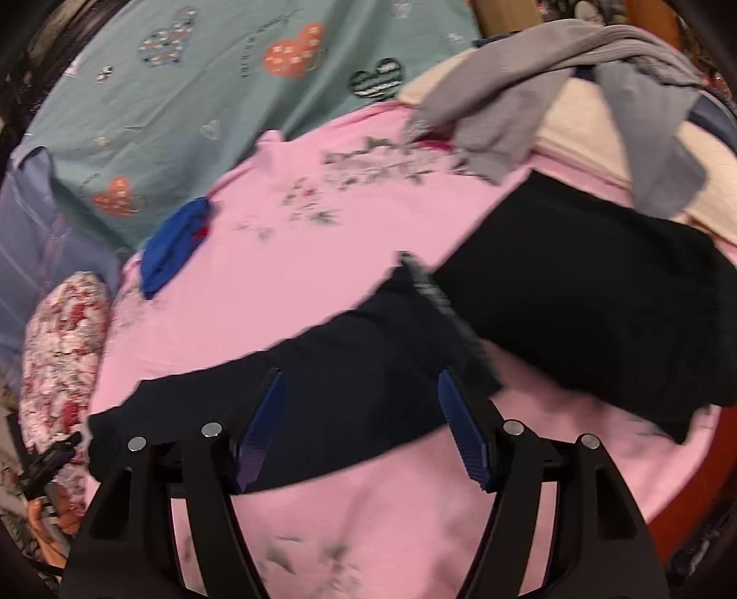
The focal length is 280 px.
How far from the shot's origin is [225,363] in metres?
0.309

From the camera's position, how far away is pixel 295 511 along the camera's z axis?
0.175 metres

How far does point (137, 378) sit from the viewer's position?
15.17 inches

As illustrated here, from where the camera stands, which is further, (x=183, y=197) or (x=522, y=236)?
(x=183, y=197)

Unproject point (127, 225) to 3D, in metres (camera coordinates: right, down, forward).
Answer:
(-0.693, -0.220, 0.592)

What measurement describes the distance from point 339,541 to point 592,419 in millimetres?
198

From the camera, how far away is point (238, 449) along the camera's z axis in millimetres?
66

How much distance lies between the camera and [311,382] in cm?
24.0

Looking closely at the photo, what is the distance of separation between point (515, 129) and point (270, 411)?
445 mm

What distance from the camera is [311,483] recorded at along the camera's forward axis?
0.188m

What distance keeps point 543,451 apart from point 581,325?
152 millimetres

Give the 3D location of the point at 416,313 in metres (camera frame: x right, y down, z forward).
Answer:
(0.041, 0.010, 0.225)

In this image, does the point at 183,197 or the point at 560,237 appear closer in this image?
the point at 560,237

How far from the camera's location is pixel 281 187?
0.493 metres

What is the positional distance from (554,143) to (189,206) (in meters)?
0.681

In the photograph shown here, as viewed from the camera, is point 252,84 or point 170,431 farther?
point 252,84

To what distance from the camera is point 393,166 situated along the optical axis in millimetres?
415
